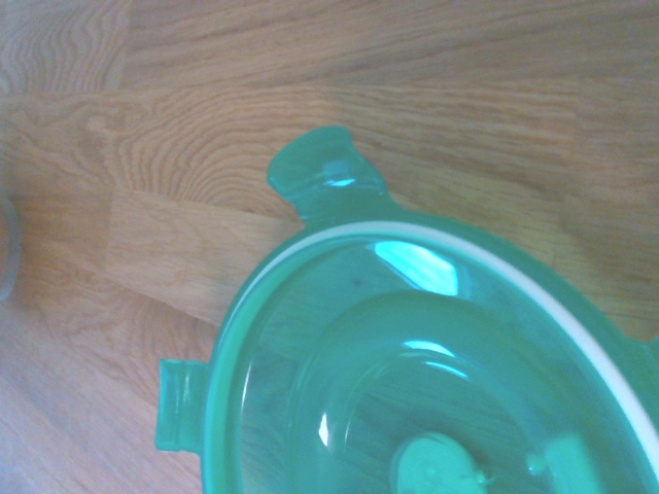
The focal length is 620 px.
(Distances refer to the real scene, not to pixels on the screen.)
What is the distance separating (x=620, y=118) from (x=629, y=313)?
1.84 inches

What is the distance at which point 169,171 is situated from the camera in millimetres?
294

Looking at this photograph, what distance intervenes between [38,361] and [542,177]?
13.46 inches

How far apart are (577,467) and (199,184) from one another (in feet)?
0.620

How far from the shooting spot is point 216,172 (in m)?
0.267

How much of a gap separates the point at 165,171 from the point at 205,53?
59mm

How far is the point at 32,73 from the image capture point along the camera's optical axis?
417 mm

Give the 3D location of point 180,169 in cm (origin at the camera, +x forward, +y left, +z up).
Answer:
(28.7, 6.9, 3.3)

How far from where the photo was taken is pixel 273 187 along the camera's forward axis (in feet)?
0.776

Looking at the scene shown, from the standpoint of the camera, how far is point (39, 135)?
1.330 ft

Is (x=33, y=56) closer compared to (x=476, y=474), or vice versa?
(x=476, y=474)

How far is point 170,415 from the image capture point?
0.746ft

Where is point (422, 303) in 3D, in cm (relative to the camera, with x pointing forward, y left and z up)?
(18.1, -2.7, -1.8)

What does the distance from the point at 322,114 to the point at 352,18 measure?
34 mm

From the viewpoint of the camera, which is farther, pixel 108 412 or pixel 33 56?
pixel 33 56

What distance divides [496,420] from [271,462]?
9.9 cm

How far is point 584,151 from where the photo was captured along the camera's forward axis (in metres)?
0.158

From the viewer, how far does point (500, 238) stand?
17.2 cm

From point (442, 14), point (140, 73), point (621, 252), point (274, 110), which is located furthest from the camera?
point (140, 73)

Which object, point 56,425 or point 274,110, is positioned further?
point 56,425

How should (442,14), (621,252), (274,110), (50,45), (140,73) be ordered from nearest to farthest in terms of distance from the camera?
(621,252) < (442,14) < (274,110) < (140,73) < (50,45)

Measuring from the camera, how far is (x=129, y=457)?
310mm

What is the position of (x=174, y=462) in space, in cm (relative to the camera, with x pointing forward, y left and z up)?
(28.1, 7.0, -9.9)
